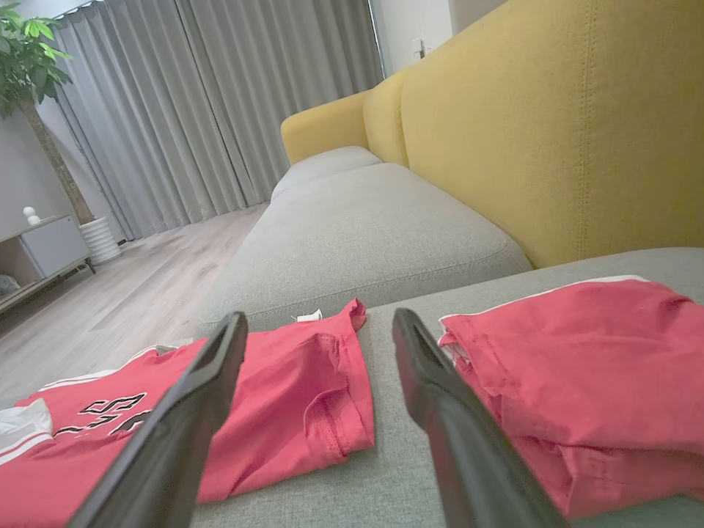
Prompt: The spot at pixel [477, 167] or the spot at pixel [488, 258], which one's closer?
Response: the spot at pixel [488, 258]

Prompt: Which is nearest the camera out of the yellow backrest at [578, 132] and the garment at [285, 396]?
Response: the garment

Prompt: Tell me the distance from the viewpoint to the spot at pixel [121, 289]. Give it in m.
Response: 2.05m

